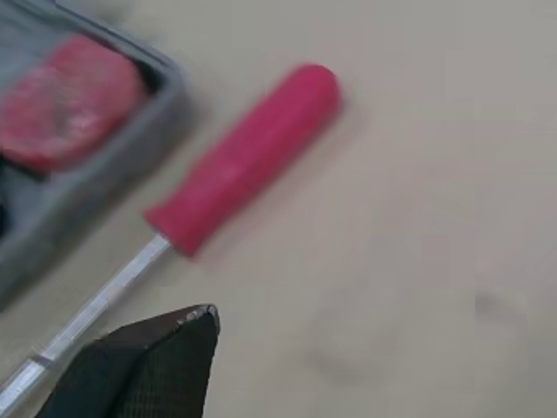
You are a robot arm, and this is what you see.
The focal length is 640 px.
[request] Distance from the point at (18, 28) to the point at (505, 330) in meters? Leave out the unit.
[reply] 0.248
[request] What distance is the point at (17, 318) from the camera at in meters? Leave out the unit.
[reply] 0.235
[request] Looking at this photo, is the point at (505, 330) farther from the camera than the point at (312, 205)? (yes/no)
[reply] no
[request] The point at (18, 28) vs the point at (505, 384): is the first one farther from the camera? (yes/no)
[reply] yes
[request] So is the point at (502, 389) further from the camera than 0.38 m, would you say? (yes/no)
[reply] no
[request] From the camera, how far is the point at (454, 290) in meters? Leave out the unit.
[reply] 0.203
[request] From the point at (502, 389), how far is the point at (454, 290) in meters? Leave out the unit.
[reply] 0.037
